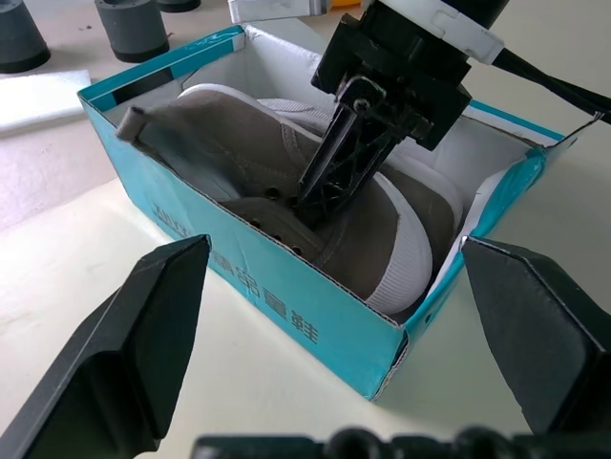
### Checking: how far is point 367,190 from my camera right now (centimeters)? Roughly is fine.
17cm

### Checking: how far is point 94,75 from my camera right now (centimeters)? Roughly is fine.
31cm

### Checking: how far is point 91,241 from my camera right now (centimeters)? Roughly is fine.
20cm

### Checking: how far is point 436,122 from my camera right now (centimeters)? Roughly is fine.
13cm

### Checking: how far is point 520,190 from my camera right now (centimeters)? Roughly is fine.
15cm

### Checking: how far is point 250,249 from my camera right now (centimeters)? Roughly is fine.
13cm

